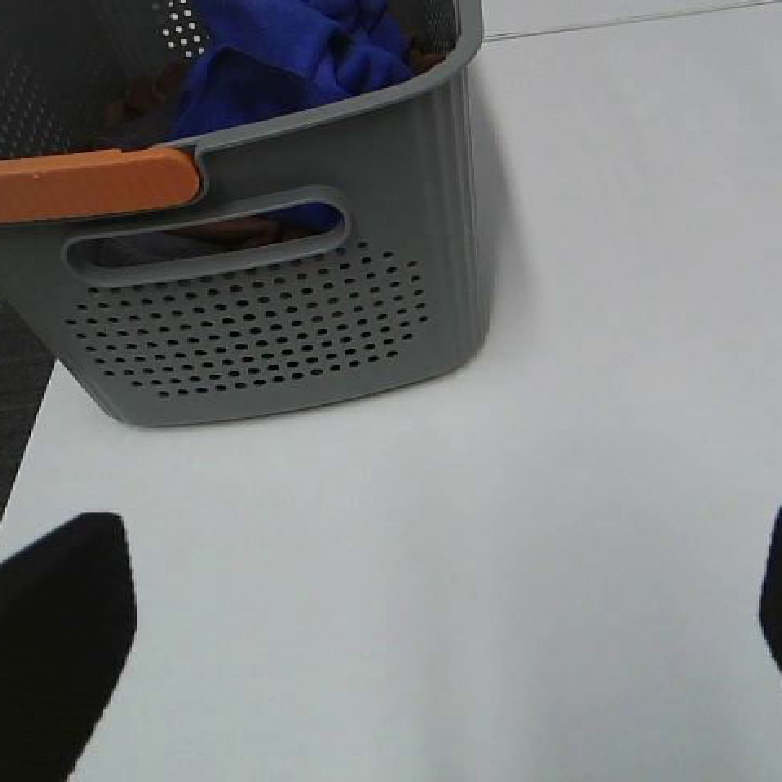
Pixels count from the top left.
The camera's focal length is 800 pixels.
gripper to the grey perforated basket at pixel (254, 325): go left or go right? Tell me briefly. The grey perforated basket at pixel (254, 325)? left.
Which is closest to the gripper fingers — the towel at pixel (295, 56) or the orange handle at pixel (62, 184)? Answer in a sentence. The orange handle, it's closer.
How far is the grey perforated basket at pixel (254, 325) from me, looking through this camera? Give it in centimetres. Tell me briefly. Depth: 39.0 cm.
